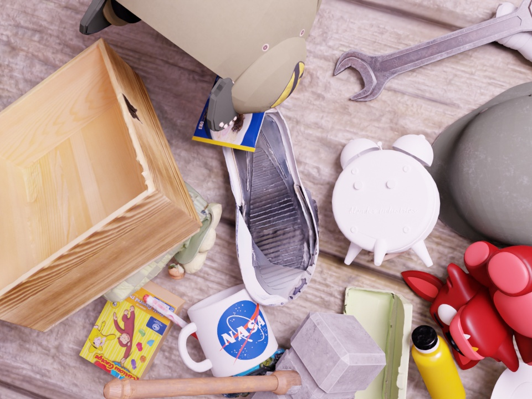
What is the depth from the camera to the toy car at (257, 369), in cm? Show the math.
Edges: (229, 397), (281, 348)
Actual size across the line of sight ≈ 9.7 cm
Size in pixels = sqrt((281 - 229)^2 + (397 - 348)^2) = 71 px
Focal length ≈ 510 px
Depth = focal length * actual size / size in pixels = 510 * 9.7 / 71 = 69.7 cm
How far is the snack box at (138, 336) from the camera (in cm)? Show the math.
Edges: (156, 283), (109, 373)
Actual size across the line of sight ≈ 14.0 cm
Size in pixels = sqrt((156 - 109)^2 + (373 - 283)^2) = 102 px
Depth = focal length * actual size / size in pixels = 510 * 14.0 / 102 = 70.0 cm
